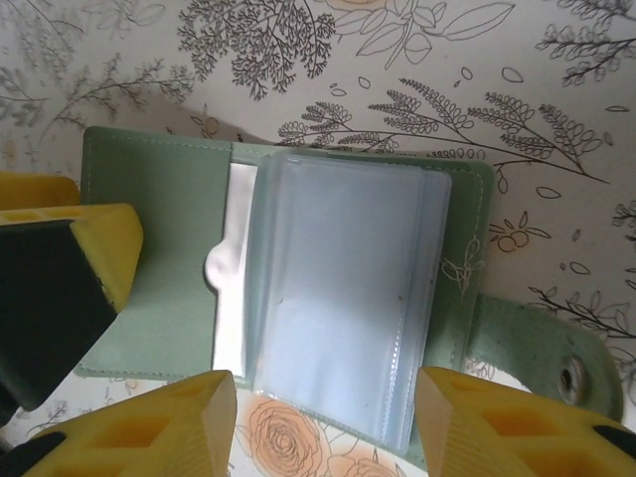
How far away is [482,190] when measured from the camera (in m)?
0.122

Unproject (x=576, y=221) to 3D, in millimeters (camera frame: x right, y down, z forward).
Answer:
(74, -5, 111)

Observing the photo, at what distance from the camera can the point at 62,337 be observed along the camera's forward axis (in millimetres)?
118

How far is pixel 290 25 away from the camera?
0.491 feet

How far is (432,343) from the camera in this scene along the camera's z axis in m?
0.132

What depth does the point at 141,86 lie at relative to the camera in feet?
0.625

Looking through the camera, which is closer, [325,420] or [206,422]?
[206,422]

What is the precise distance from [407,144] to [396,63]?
0.028 metres

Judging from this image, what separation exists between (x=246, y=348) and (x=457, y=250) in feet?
0.319

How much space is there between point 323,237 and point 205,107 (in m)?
0.083

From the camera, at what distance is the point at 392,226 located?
13.4cm

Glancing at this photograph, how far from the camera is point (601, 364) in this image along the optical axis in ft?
0.276

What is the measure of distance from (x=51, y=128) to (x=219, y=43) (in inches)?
5.27

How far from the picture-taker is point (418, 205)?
13.0cm

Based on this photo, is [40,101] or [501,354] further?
[40,101]

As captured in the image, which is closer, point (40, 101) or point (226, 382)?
point (226, 382)

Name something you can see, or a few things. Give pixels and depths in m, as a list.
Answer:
- card holder [160, 229]: 0.160 m
- pale strip [234, 267]: 0.163 m

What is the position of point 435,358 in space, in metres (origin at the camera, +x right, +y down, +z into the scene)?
(0.039, 0.041, 0.132)
